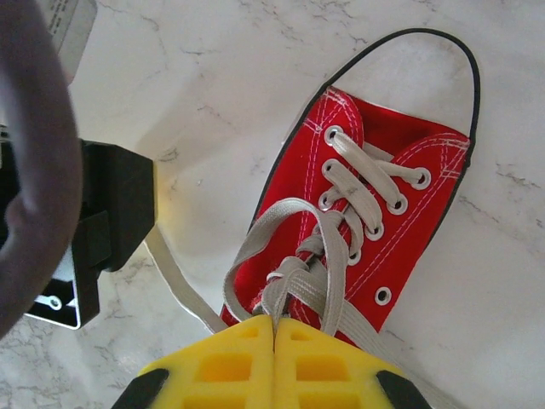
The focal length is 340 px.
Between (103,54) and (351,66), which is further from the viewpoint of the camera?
(103,54)

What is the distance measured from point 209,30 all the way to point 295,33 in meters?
0.058

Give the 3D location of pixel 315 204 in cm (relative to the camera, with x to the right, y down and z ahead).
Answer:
(2.0, -0.1, 15.8)

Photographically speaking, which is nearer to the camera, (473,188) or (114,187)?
(114,187)

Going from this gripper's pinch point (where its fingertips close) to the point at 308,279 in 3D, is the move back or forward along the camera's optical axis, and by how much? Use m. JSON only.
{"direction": "forward", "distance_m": 0.028}

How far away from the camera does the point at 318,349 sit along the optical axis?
73 mm

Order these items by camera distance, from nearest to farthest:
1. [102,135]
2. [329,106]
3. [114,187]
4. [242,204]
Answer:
[114,187]
[329,106]
[242,204]
[102,135]

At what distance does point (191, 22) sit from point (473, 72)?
175 millimetres

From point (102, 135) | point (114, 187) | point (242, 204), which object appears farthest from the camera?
point (102, 135)

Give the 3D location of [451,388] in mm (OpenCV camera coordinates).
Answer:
(92, 93, 169)

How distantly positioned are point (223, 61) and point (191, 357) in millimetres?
193

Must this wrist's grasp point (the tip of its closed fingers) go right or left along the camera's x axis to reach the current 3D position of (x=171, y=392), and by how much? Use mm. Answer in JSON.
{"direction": "left", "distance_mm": 18}

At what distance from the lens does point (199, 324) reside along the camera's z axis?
0.634 feet

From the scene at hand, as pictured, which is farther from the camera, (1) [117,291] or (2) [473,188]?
(1) [117,291]

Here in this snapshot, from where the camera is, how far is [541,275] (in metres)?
0.171

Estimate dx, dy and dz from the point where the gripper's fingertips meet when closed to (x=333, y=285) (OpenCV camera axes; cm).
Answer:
(2.1, -0.8, 2.7)

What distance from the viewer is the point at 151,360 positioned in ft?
0.638

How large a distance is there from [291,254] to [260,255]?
1.5 centimetres

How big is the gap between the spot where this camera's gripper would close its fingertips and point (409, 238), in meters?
0.084

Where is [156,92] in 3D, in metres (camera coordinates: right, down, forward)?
(-0.077, -0.076, 0.220)

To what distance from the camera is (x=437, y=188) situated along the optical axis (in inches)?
5.85

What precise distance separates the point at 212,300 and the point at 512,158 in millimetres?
185

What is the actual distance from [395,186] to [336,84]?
59 millimetres

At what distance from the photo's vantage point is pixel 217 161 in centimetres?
20.6

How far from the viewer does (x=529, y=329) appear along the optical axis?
168mm

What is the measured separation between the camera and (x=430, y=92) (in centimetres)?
14.9

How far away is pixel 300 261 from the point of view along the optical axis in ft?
0.423
